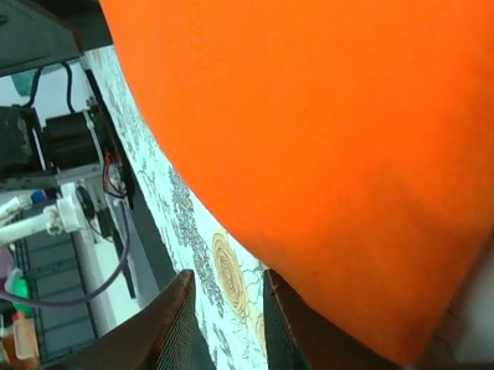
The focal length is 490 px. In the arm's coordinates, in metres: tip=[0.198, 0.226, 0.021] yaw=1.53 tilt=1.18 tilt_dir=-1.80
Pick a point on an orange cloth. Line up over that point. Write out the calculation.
Orange cloth: pixel (358, 123)
Where the gripper would land: (270, 265)
Gap right in the image ≈ 0.032 m
Gap up in the image ≈ 0.066 m
Image right, in the arm's axes = (cos(yaw), sin(yaw)) = (cos(1.53), sin(1.53)) = (0.041, 0.999)
Image up, in the arm's axes = (-sin(yaw), cos(yaw)) = (-0.999, 0.041)
Move = gap right * image right + gap up * image up = 0.032 * (0.041, 0.999) + 0.066 * (-0.999, 0.041) = (-0.065, 0.035) m
Goal = tip + move = (0.198, 0.226) + (-0.065, 0.035) = (0.133, 0.261) m
Length of the move = sqrt((-0.065)^2 + 0.035^2) = 0.074 m
Lined up before moving (within 0.02 m)? 0.074 >= 0.02, so no
